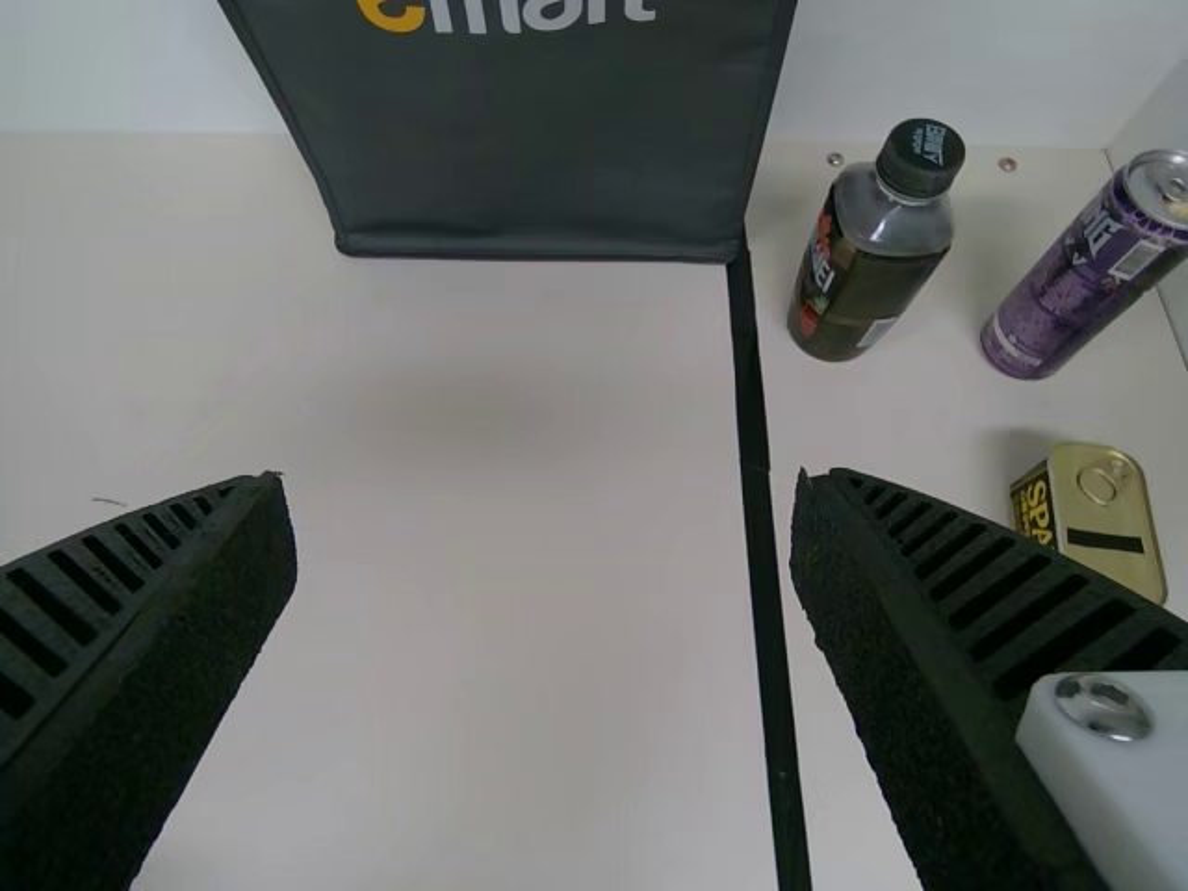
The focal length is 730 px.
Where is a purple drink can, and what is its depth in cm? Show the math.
Pixel: (1088, 271)
Opposite edges: (1063, 232), (1134, 303)
Size in the image = sqrt((1134 - 1063)^2 + (303 - 232)^2) = 100 px
Physical size: about 5.7 cm
Distance = focal length * physical size / size in the image = 730 * 5.7 / 100 = 41.6 cm
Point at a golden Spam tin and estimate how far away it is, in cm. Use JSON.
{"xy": [1096, 522], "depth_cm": 41.3}
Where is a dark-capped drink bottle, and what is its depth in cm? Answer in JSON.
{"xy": [875, 260], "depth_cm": 40.7}
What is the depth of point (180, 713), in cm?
8.1
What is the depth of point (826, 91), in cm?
55.9
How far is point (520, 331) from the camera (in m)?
0.517
